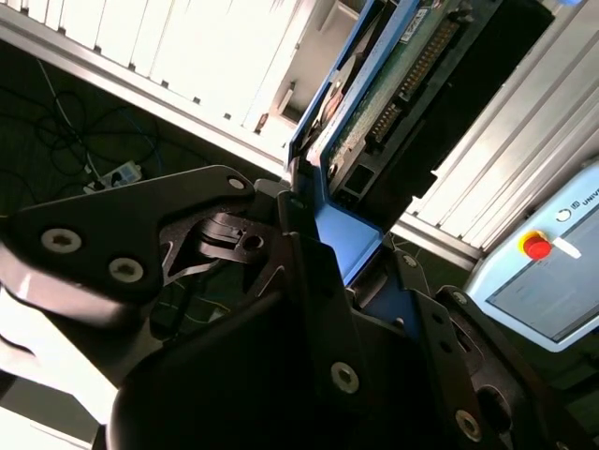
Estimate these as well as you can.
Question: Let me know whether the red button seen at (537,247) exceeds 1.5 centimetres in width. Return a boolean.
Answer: True

